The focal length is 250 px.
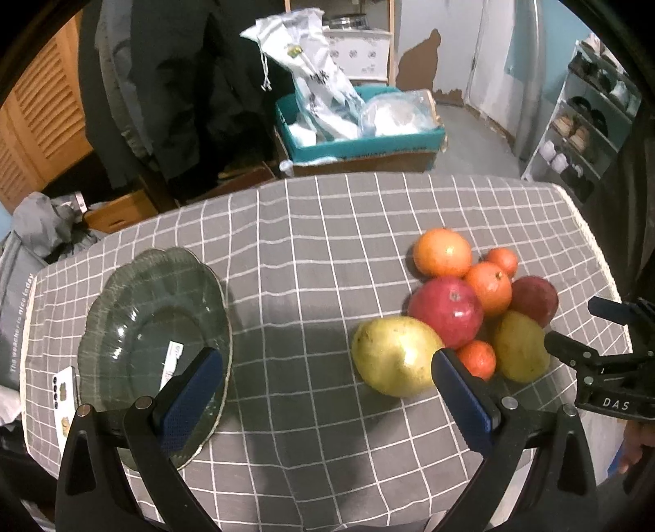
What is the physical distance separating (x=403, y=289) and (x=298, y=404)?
0.160 meters

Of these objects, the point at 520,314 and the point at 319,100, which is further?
the point at 319,100

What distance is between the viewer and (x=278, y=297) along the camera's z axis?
0.239m

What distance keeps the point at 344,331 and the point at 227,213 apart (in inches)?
8.18

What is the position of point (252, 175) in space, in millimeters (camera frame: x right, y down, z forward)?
(-217, -296, 679)

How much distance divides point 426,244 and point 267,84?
16.45 inches

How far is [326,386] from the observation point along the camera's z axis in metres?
0.204

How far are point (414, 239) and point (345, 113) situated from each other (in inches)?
13.81

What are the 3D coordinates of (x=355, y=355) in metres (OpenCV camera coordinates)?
(0.023, 0.061, 0.185)

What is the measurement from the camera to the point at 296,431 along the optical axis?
17.7cm

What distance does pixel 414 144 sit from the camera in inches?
18.30

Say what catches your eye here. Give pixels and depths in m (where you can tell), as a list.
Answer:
- green glass plate (123, 311)
- checked tabletop (311, 229): 0.287 m

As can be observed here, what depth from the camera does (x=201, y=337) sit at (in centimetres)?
24.0

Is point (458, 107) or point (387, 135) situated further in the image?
point (458, 107)

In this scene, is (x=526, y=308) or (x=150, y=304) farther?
(x=150, y=304)

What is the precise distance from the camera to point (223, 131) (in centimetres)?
50.1

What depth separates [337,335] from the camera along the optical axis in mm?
230

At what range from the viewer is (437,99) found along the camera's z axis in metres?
1.321
